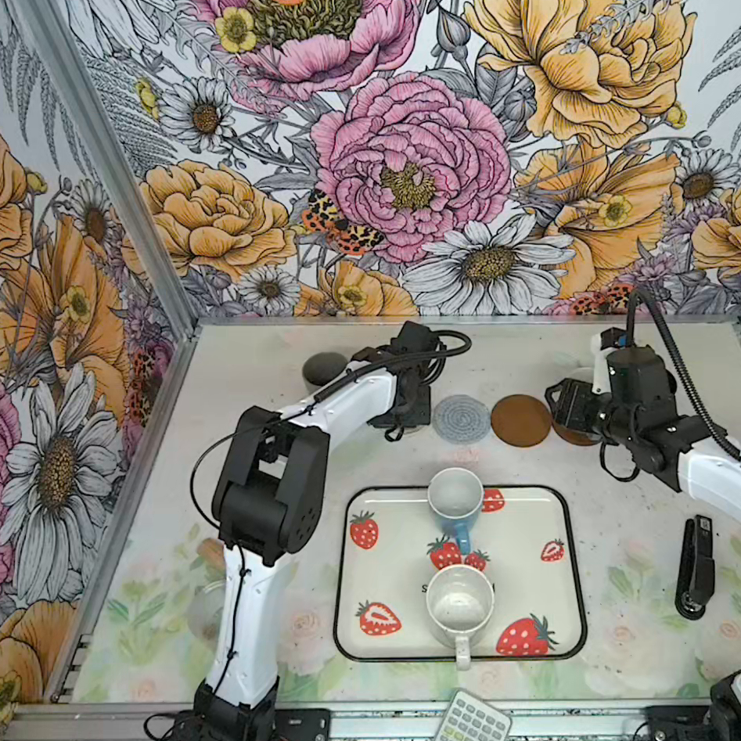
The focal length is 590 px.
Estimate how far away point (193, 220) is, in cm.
109.8
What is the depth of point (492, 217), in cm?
110.1
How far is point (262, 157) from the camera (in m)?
1.012
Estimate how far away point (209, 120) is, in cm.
96.3
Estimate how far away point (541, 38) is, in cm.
87.8
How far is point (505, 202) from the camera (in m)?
1.079
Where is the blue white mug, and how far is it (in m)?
(456, 494), 0.928 m
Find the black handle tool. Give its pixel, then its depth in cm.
(696, 583), 83.5 cm
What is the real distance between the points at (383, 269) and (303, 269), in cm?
16.4
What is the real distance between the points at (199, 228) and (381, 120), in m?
0.412
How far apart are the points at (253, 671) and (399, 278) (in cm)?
78.2
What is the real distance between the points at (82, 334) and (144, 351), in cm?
19.5
